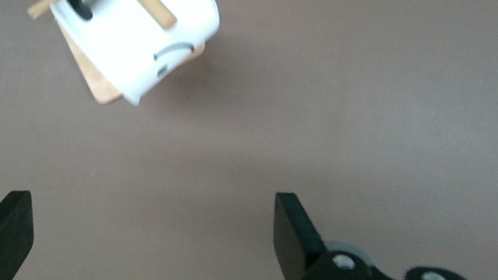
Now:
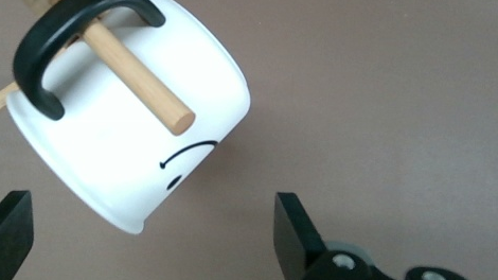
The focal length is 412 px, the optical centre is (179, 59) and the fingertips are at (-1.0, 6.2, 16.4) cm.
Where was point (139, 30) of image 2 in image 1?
out of view
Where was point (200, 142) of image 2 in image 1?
[181, 43]
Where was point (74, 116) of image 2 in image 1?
[99, 18]
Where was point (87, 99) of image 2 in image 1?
[108, 7]
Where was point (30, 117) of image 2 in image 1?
[68, 17]
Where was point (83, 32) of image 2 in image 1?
out of view
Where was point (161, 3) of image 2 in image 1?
out of view
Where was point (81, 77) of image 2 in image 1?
out of view
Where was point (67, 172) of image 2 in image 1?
[91, 55]
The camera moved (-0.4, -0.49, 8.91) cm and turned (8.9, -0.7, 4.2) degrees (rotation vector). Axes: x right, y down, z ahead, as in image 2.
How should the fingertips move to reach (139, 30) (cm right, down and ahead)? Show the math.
Same point in image 1: out of view, so can't triangulate
Depth ≈ 17.6 cm
Right of the camera = (x − centre x) × depth ÷ focal length = (139 − 179) × 17.6 ÷ 412 = -1.7 cm
Down from the camera = (y − centre y) × depth ÷ focal length = (30 − 59) × 17.6 ÷ 412 = -1.2 cm
Offset = (right, down, depth) − fingertips = (-1.7, -1.2, 17.6) − (-1.0, 6.2, 16.4) = (-0.7, -7.4, 1.2) cm
Would closing now pinch that exact spot? no
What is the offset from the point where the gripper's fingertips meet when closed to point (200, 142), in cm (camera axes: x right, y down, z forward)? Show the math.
Same point in image 1: (181, 43)
Lens distortion: small
Corrected for the turn = (181, 43) rotated by (-8.9, 0.7, -4.2) degrees = (187, 107)
Shift in y = 107 − 142 = -35 px
Pixels from centre = 107 − 59 = 48 px
Depth = (focal length × move down − pixels from centre × move ahead) ÷ shift = (412 × (-0.49) − 48 × 8.91) ÷ (-35) = (-201.88 − 427.68) ÷ (-35) = -629.56 ÷ (-35) = 18.0 cm
Right of the camera = (x − centre x) × depth ÷ focal length = (200 − 179) × 18.0 ÷ 412 = 0.9 cm
Down from the camera = (y − centre y) × depth ÷ focal length = (142 − 59) × 18.0 ÷ 412 = 3.6 cm
Offset = (right, down, depth) − fingertips = (0.9, 3.6, 18.0) − (-1.0, 6.2, 16.4) = (1.9, -2.6, 1.6) cm
Would closing now pinch that exact spot? no
